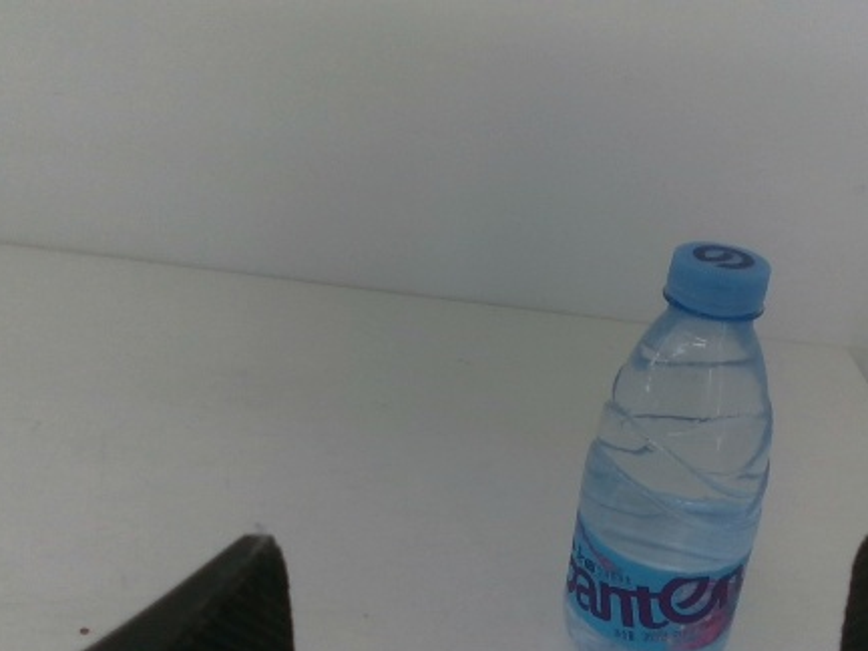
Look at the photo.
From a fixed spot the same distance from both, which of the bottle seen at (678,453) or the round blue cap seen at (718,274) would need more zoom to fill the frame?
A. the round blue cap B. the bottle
A. the round blue cap
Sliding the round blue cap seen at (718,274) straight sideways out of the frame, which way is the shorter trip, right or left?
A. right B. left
A. right
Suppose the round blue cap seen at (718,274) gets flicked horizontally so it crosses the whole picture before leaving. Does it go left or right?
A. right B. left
B. left
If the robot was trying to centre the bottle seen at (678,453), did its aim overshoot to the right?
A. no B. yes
A. no
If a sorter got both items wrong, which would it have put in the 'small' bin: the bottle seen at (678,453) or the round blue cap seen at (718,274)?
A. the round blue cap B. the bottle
B. the bottle
